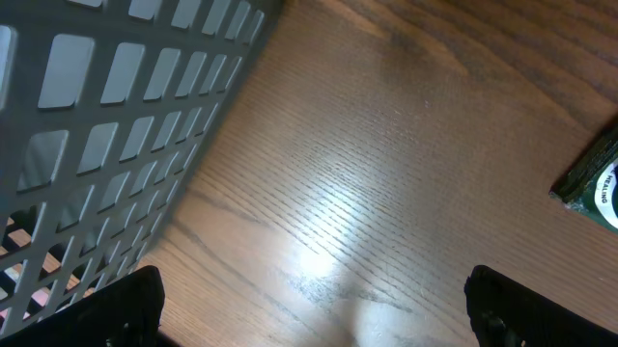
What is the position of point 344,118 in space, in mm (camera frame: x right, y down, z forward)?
(24, -44, 242)

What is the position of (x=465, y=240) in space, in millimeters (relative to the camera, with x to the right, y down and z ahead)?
(116, 50, 236)

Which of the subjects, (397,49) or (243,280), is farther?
(243,280)

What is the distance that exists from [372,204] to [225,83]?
5.68 inches

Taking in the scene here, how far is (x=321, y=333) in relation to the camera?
295 mm

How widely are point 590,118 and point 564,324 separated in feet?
0.647

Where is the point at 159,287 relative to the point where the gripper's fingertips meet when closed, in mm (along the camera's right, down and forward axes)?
(-47, 2, 3)

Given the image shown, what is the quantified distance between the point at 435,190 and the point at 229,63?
0.173 meters

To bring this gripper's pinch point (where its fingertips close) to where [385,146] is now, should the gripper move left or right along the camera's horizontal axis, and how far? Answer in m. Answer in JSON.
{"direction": "right", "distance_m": 0.056}

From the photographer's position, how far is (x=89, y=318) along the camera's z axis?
0.229 feet

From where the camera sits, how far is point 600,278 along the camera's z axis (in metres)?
0.215

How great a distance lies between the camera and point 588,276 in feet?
0.712

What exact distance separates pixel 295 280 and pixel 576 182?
0.224m

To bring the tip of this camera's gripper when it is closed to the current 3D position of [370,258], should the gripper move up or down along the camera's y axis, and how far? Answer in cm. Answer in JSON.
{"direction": "down", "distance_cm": 3.7}

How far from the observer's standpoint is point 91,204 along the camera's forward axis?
0.157 m

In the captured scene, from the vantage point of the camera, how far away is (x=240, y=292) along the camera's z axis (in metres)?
0.312

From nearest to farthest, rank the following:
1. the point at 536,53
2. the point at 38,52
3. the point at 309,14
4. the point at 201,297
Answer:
the point at 38,52
the point at 536,53
the point at 309,14
the point at 201,297

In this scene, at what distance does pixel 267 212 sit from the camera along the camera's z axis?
281 mm

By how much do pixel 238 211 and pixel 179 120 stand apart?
12.0 centimetres

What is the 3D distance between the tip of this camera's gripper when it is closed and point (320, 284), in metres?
0.199

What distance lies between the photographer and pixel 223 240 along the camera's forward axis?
0.303m

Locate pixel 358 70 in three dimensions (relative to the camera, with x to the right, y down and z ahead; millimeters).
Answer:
(34, -77, 231)

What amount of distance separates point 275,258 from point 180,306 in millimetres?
139

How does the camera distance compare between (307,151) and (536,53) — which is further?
(307,151)

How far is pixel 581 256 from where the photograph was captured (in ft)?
0.707

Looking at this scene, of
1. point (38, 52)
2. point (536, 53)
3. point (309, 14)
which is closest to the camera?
point (38, 52)
